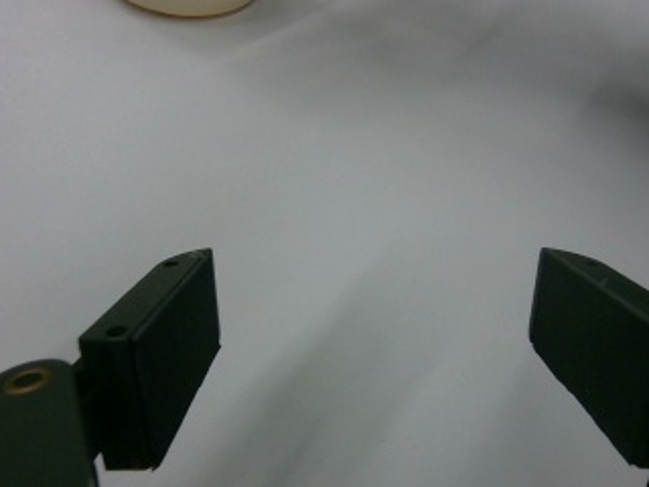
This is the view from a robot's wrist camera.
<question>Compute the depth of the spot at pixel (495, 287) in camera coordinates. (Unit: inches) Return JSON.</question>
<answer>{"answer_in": 7.3}</answer>
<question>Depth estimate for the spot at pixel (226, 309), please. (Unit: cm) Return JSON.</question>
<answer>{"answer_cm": 16.2}</answer>
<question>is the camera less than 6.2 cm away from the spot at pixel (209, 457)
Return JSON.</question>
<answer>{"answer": false}</answer>
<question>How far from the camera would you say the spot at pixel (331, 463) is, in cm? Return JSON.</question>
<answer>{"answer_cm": 13.6}</answer>
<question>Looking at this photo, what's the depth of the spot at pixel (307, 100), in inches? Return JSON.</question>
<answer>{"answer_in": 9.4}</answer>
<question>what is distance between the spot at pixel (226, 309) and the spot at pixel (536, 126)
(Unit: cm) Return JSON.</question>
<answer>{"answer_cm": 20.8}</answer>
